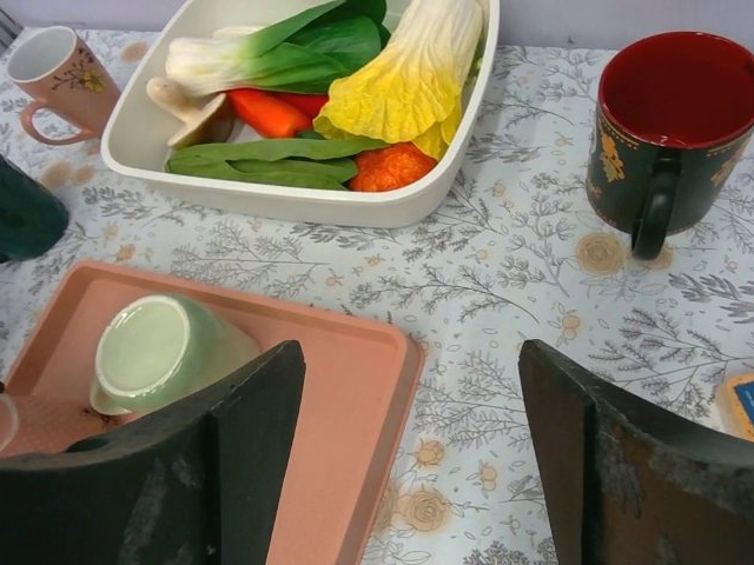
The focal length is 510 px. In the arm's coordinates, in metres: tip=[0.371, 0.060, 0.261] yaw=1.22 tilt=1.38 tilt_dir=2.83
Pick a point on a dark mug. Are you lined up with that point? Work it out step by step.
Dark mug: at (685, 82)
Going straight down, the gripper lands at: (481, 477)
Gap right in the picture ≈ 0.175 m
Gap up in the picture ≈ 0.257 m
Picture right, in the arm's axes = (cos(yaw), sin(yaw)) = (cos(1.22), sin(1.22)) = (0.344, 0.939)
Picture up, in the arm's axes = (-sin(yaw), cos(yaw)) = (-0.939, 0.344)
Move = gap right × picture right + gap up × picture up = 0.175 × (0.344, 0.939) + 0.257 × (-0.939, 0.344) = (-0.181, 0.253) m
Target = tip + move = (0.371, 0.060) + (-0.181, 0.253) = (0.190, 0.313) m
Distance to move = √((-0.181)² + 0.253²) = 0.311 m
Lined up (within 0.02 m)? 0.311 ≥ 0.02, so no
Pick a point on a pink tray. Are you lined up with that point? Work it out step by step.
Pink tray: at (362, 356)
Going straight down, the gripper lands at: (481, 477)
Gap right in the picture ≈ -0.086 m
Gap up in the picture ≈ 0.091 m
Picture right, in the arm's axes = (cos(yaw), sin(yaw)) = (cos(1.22), sin(1.22)) = (0.344, 0.939)
Picture up, in the arm's axes = (-sin(yaw), cos(yaw)) = (-0.939, 0.344)
Move = gap right × picture right + gap up × picture up = -0.086 × (0.344, 0.939) + 0.091 × (-0.939, 0.344) = (-0.115, -0.049) m
Target = tip + move = (0.371, 0.060) + (-0.115, -0.049) = (0.256, 0.011) m
Distance to move = √((-0.115)² + (-0.049)²) = 0.125 m
Lined up (within 0.02 m)? 0.125 ≥ 0.02, so no
